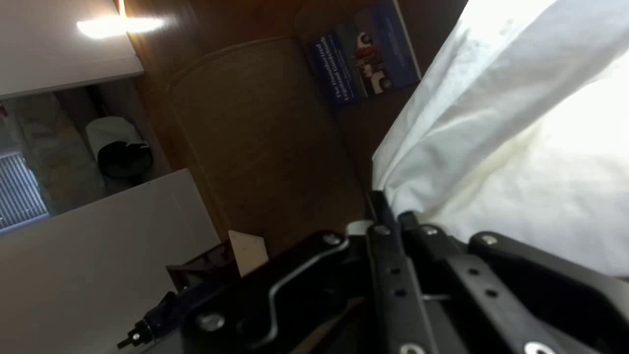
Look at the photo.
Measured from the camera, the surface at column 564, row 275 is 101 mm away.
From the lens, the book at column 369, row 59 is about 720 mm away.
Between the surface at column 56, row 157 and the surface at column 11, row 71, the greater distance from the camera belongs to the surface at column 56, row 157.
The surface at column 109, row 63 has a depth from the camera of 2517 mm.
